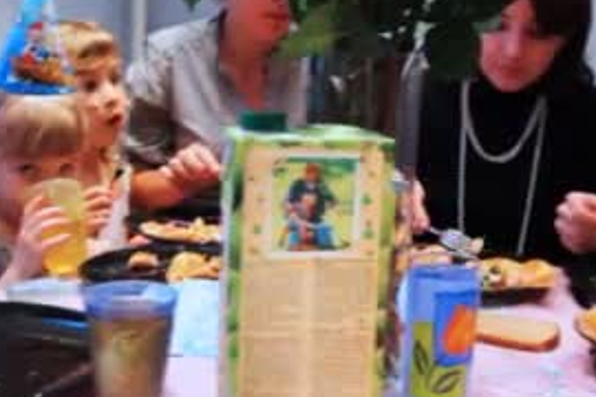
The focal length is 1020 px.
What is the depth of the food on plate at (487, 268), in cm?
138.7
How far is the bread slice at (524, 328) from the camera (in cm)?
119.5
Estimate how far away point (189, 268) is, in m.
1.368
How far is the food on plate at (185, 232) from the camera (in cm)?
160.0
